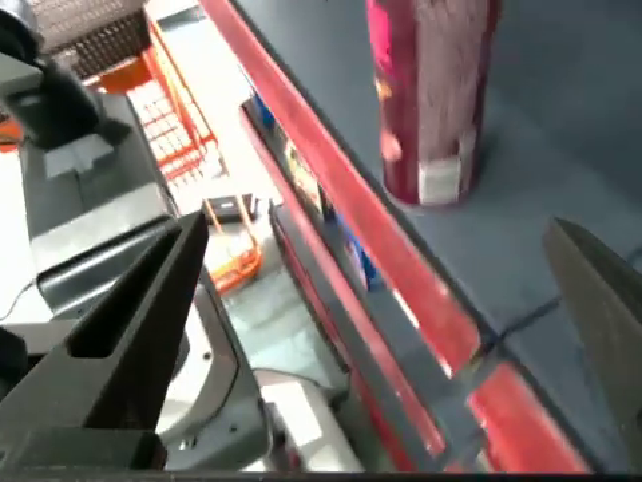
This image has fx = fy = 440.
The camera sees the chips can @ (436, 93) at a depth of 22 cm.
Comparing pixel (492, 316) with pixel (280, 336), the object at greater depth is pixel (280, 336).
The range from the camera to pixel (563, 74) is 34 cm.
